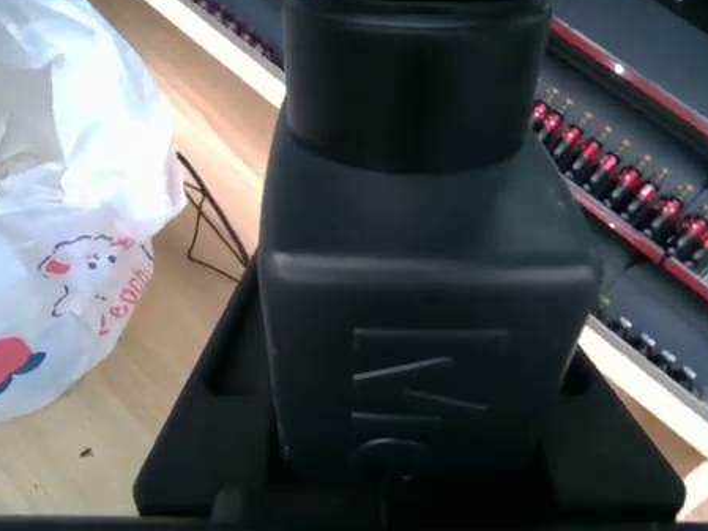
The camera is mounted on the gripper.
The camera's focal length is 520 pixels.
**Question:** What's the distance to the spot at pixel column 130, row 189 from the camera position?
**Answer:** approx. 323 mm

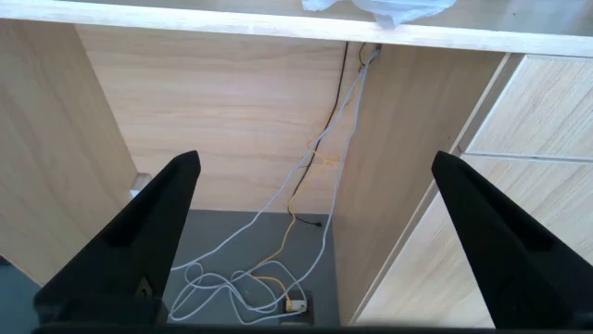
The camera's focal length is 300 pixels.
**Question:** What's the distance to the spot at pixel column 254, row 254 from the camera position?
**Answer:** approx. 1137 mm

